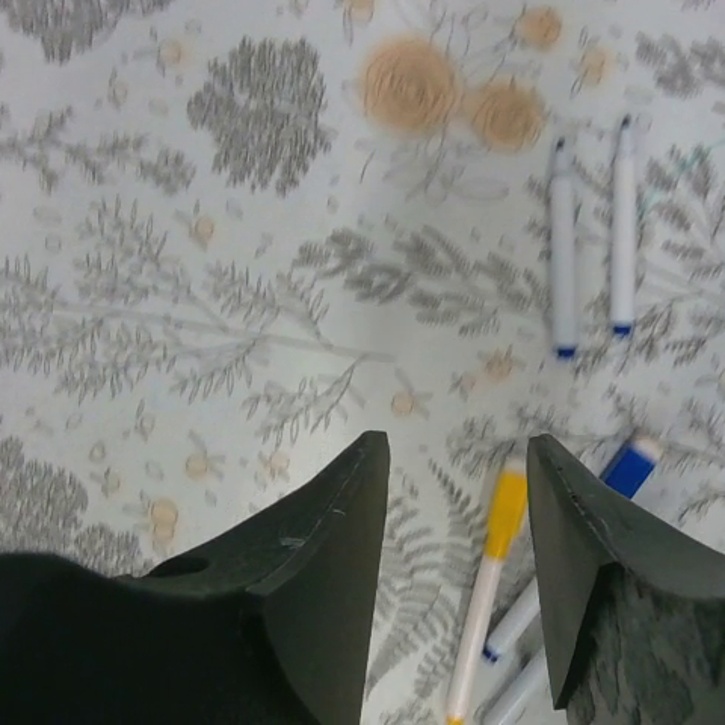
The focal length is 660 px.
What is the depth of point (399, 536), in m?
0.27
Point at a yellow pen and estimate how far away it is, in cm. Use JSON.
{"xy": [509, 490], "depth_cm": 26.0}
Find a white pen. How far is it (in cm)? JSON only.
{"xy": [564, 185], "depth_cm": 26.3}
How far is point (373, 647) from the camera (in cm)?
27.0
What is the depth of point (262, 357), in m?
0.27
